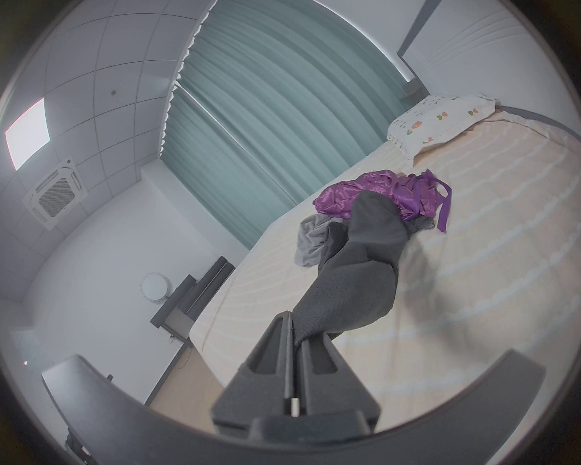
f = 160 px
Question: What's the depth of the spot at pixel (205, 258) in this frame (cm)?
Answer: approximately 271.8cm

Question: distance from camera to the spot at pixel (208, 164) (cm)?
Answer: approximately 209.4cm

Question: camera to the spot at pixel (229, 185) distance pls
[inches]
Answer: approximately 86.8in

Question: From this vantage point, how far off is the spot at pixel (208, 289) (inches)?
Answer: approximately 93.2in

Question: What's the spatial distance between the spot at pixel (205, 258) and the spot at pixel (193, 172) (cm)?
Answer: approximately 155.2cm

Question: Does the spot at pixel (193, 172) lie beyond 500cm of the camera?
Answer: no

